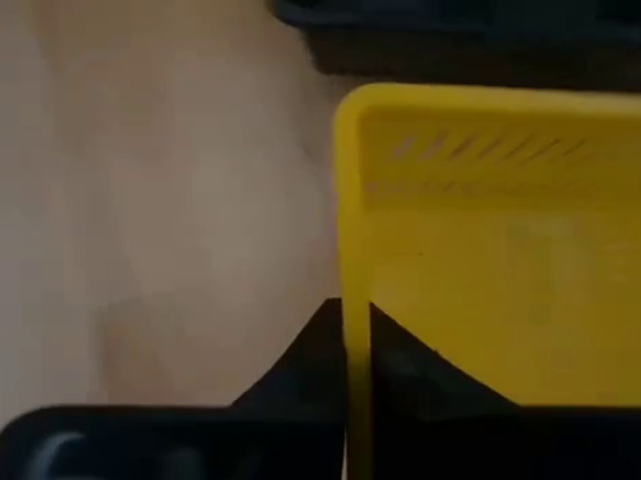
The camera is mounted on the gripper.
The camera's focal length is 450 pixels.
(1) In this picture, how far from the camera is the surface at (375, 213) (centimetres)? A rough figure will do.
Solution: 15 centimetres.
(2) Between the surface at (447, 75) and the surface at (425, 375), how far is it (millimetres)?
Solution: 135 millimetres.
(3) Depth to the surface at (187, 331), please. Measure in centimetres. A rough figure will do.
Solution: 16 centimetres.
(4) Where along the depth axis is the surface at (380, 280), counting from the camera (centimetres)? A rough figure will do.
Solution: 15 centimetres.
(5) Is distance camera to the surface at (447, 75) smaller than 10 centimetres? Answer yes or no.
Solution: No.
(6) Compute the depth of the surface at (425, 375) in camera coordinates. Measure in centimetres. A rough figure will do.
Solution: 7 centimetres.
